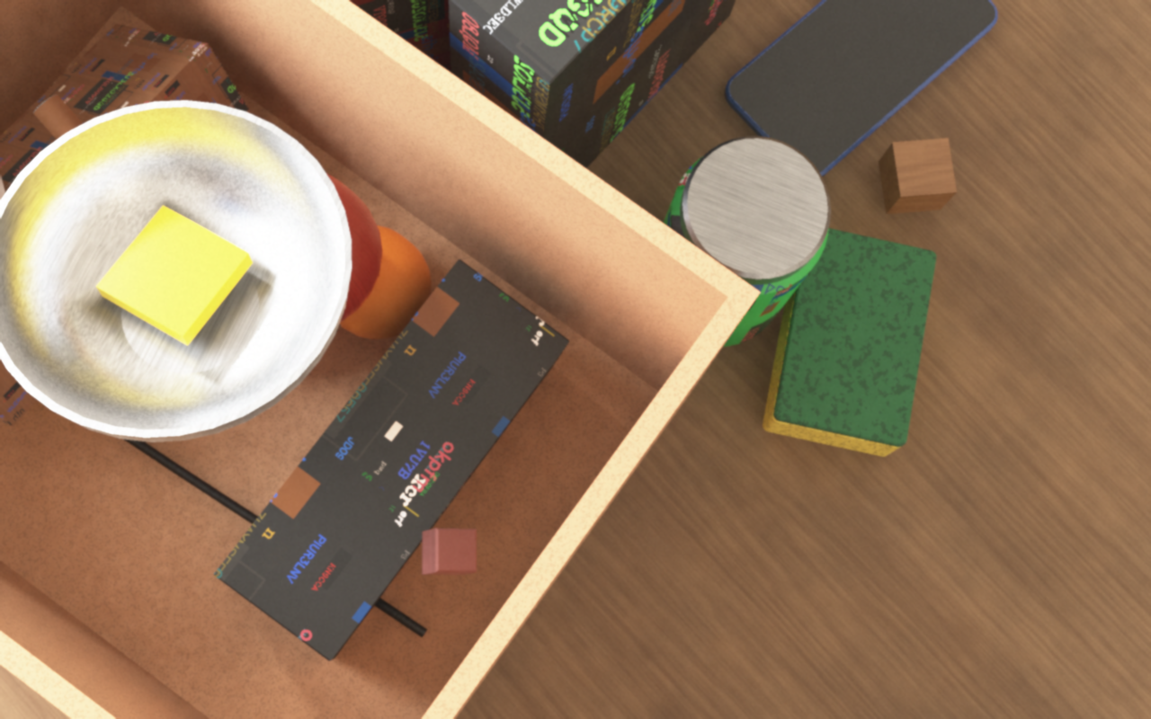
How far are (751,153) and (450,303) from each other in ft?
0.546

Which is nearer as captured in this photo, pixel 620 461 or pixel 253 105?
pixel 620 461

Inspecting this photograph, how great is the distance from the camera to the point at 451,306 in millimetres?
797

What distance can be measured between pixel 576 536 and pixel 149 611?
0.302m

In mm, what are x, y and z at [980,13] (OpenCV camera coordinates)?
(237, -203, 933)

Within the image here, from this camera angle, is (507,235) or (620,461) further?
(507,235)

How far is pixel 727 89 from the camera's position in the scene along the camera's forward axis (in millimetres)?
914

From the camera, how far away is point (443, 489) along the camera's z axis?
0.781 metres

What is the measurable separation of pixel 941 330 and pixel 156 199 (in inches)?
17.14

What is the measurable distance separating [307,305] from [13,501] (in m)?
0.238

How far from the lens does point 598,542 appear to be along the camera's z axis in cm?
86.0

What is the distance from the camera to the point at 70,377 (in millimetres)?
695

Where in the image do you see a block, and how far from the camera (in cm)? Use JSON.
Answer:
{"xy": [917, 175], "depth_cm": 88.4}

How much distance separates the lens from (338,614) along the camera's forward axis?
76.4 cm

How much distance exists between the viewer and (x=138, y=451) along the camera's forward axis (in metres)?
0.852

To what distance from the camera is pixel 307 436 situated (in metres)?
0.860

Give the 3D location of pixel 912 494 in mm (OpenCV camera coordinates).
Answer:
(185, 74, 877)

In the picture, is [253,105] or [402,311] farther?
[253,105]
